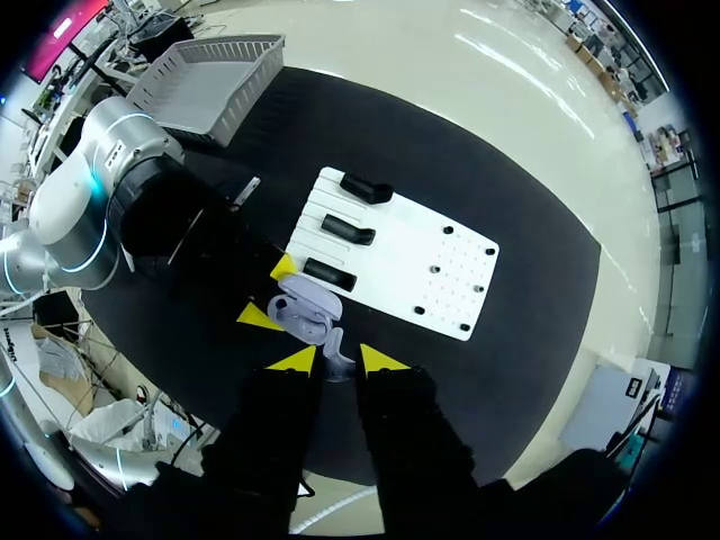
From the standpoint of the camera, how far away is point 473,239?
31.9cm

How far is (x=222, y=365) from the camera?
30.6 centimetres

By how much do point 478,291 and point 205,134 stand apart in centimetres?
45.2

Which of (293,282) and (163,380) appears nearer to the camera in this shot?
(293,282)

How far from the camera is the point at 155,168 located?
0.104 m

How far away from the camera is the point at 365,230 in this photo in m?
0.289

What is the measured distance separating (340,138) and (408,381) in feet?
1.111

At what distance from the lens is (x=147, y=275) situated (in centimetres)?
30.8

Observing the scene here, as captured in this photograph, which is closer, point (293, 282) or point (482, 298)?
point (293, 282)

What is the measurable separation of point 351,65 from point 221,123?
0.269 metres

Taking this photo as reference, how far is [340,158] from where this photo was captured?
0.326m

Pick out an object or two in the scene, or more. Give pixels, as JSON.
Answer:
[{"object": "small pale earbud", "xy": [335, 358]}]

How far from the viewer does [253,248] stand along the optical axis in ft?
0.569

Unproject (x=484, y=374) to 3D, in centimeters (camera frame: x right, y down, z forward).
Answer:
(22.8, 18.4, 31.4)

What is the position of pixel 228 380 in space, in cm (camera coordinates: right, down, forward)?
(-18.3, 18.4, 30.5)

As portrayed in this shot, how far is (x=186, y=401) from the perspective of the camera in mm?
300

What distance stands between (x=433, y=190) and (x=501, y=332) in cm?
25.4
